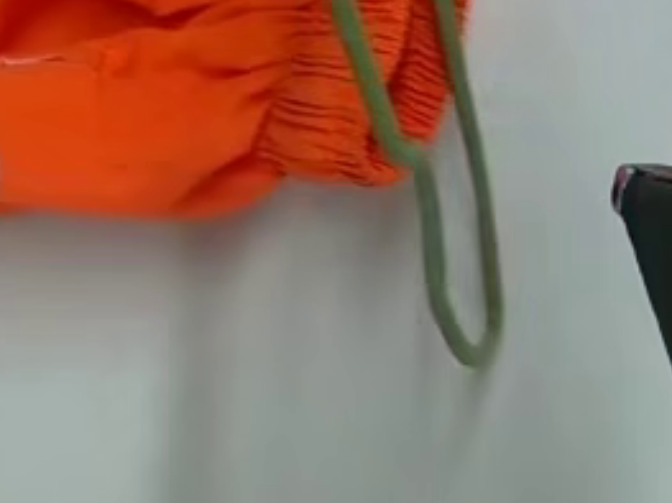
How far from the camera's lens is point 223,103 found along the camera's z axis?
0.615 feet

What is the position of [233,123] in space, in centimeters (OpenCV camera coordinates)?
(-1.9, -2.4, 18.7)

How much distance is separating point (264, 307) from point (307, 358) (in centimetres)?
1.3

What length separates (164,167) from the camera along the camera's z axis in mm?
184

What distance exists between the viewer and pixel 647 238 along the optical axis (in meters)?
0.103

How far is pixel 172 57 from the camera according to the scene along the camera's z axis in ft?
0.618

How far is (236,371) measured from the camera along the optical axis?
0.202 m

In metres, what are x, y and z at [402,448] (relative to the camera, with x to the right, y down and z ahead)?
(0.012, 0.037, 0.201)

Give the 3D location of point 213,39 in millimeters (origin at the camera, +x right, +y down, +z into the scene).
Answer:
(-23, -40, 188)

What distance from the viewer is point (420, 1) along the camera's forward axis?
184 mm

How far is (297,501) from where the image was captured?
7.89 inches

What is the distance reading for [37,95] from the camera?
181 millimetres

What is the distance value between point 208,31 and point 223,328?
0.059 metres

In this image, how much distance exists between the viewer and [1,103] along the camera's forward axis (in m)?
0.173
